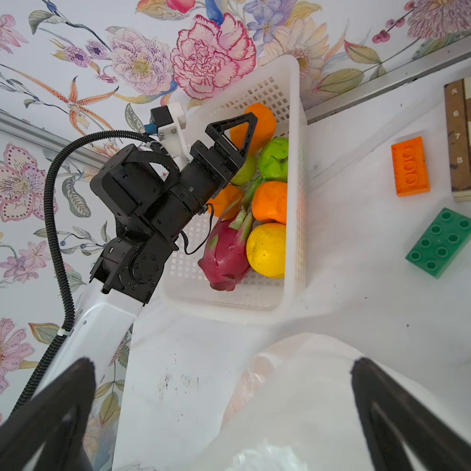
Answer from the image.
Relative to the gripper in the camera image, which side does the green brick at column 442, row 240 leave unoccupied, left or right? Answer in JSON. Answer: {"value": "left"}
If the camera image were accidentally flipped horizontally twice, which side of the gripper would the orange brick at column 409, row 165 be on, right or left? Answer in JSON. Answer: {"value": "right"}
Would pushing the orange brick at column 409, row 165 toward the gripper mean moving it leftward in the camera's view? Answer in JSON. Answer: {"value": "yes"}
Should someone behind the camera, looking the same way, grab the green brick at column 442, row 240 with their left or right hand to avoid reaching across their body? Answer in JSON. Answer: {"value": "right"}
